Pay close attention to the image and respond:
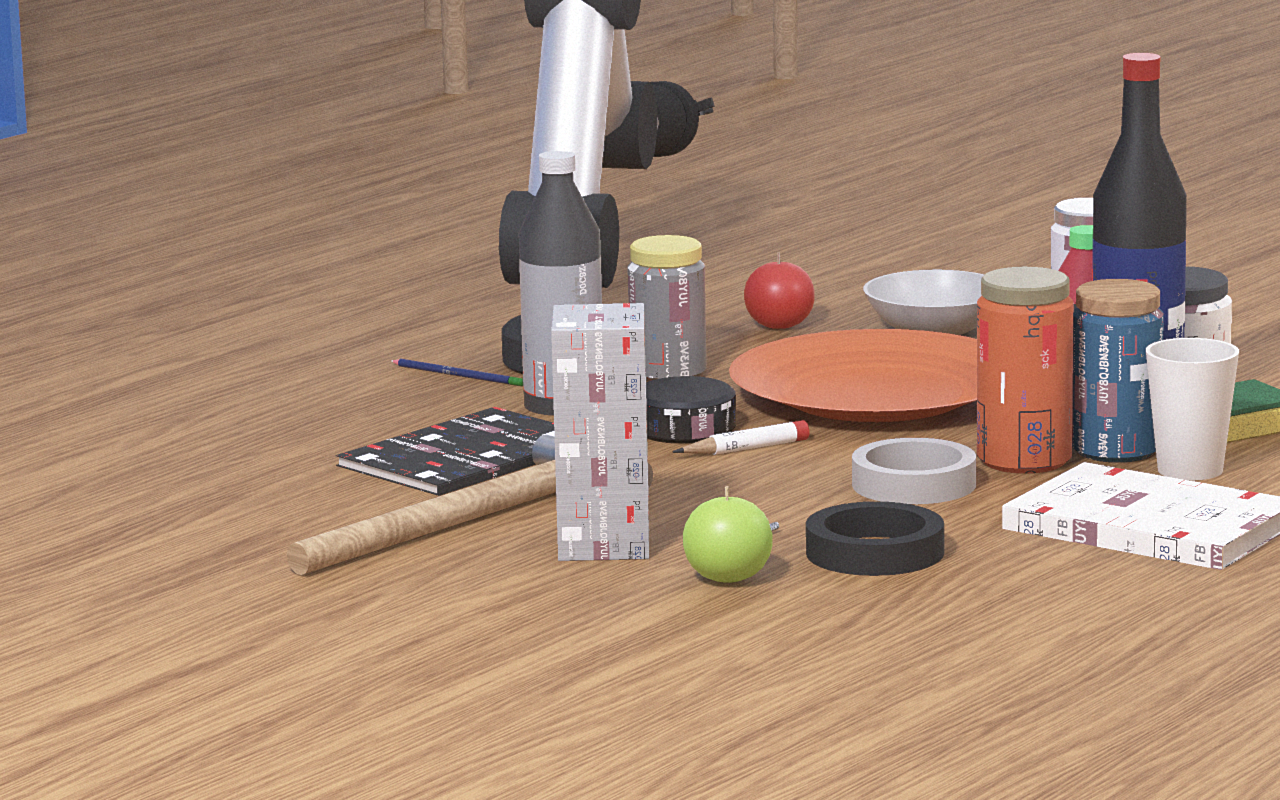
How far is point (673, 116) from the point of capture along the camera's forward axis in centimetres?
387.7

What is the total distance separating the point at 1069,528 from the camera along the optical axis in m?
3.062

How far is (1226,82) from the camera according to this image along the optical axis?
4601mm

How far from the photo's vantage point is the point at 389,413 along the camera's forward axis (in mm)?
3426

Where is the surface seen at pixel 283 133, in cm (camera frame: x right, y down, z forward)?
(-39.0, -29.2, 445.9)

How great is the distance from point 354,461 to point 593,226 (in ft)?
0.968

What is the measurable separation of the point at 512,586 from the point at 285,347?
2.290 feet

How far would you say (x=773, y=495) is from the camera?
10.461ft

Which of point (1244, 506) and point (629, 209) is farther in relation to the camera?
point (629, 209)

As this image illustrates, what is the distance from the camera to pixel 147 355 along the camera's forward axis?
3615mm

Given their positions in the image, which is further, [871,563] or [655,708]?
[871,563]

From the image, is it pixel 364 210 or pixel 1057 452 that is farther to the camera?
pixel 364 210

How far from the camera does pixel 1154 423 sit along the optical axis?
321.0 cm

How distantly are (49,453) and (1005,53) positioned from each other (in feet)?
5.791

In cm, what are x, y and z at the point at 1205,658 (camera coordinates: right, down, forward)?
(39.1, 17.9, 281.7)

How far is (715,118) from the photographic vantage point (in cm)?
448.2

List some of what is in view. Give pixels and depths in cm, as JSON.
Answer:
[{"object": "book", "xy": [1147, 515], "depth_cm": 306.1}]

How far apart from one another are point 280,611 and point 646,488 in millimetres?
290
